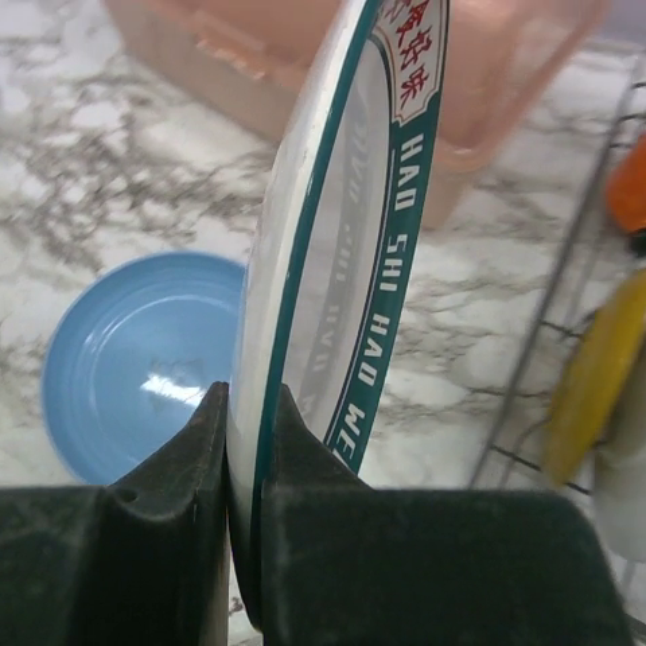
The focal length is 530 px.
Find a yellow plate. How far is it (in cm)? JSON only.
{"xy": [599, 370], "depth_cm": 28.0}
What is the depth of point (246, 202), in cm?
49.3
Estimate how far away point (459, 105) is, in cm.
32.9
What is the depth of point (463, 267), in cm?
45.2
